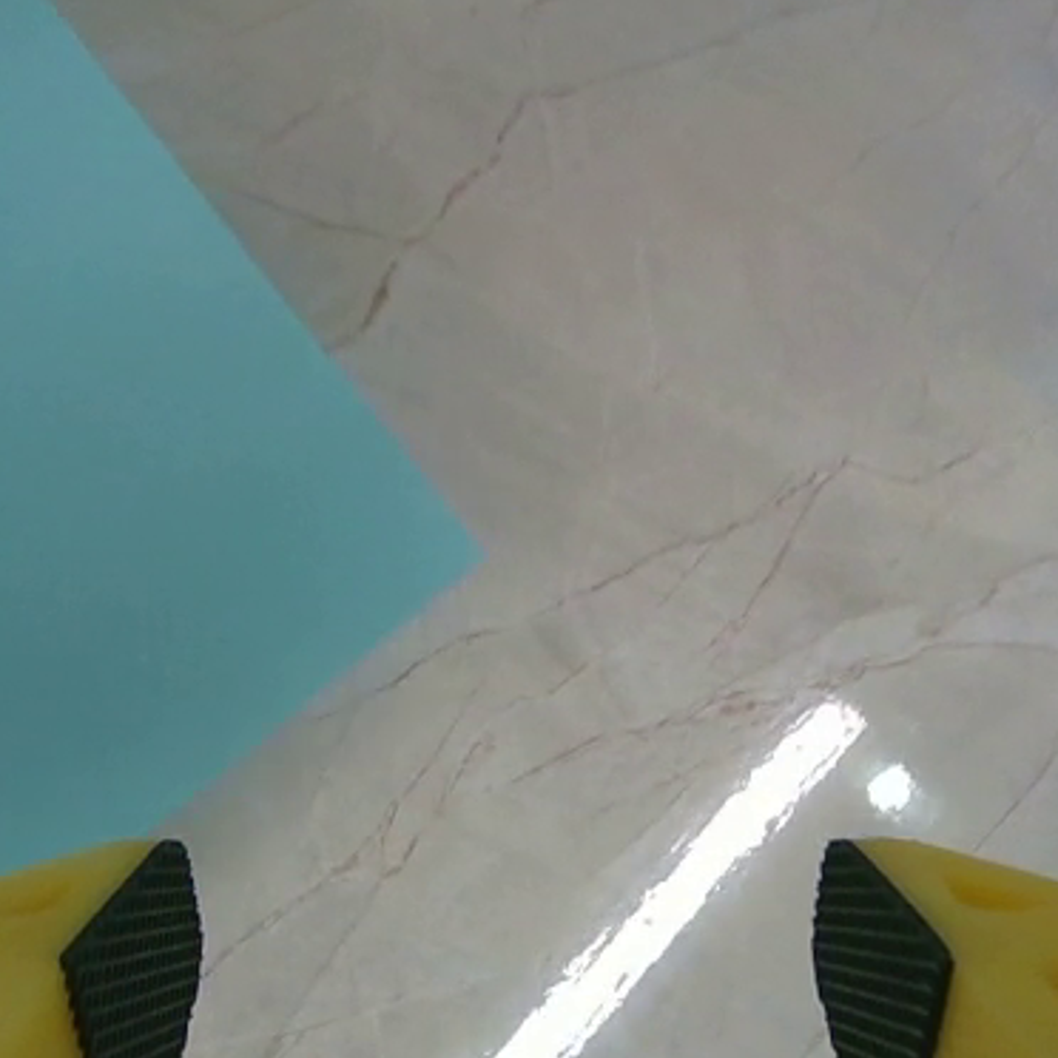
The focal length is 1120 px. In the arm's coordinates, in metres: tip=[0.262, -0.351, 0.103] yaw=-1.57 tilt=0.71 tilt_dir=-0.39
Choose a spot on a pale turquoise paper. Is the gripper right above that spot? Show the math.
Pale turquoise paper: at (4, 513)
Spot straight below the gripper: (333, 807)
Error right in the image ~ -0.049 m
Error up in the image ~ 0.043 m
Image right, in the arm's axes = (cos(yaw), sin(yaw)) = (cos(-1.57), sin(-1.57)) = (0.001, -1.000)
Image up, in the arm's axes = (-sin(yaw), cos(yaw)) = (1.000, 0.001)
Move = error right * image right + error up * image up = -0.049 * (0.001, -1.000) + 0.043 * (1.000, 0.001) = (0.043, 0.049) m
Target = tip + move = (0.262, -0.351) + (0.043, 0.049) = (0.305, -0.302) m
Distance to move = sqrt(0.043**2 + 0.049**2) = 0.065 m
Lined up (within 0.02 m)? 0.065 >= 0.02, so no
